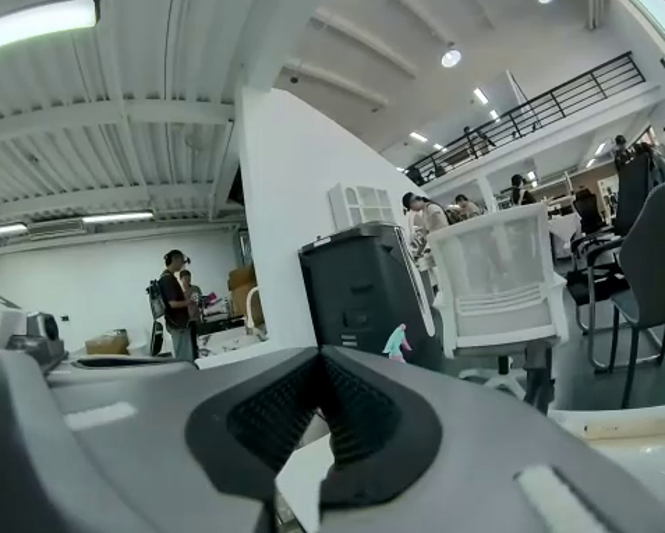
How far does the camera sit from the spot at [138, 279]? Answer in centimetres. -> It's about 327.1 cm away.
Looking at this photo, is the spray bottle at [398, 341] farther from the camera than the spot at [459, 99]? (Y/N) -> N
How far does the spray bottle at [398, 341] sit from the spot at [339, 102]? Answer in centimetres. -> Roughly 651.3 cm in a straight line.
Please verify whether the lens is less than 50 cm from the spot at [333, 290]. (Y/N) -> N
